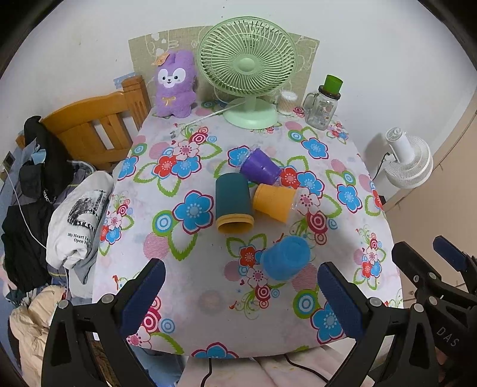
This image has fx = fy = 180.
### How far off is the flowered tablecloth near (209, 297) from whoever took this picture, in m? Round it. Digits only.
0.29

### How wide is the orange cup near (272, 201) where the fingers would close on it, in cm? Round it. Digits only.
7

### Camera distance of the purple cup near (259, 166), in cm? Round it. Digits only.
36

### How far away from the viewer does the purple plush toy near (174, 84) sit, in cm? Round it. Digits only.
42

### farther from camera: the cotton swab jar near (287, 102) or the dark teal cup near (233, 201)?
cotton swab jar

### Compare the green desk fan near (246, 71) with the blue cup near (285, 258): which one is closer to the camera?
blue cup

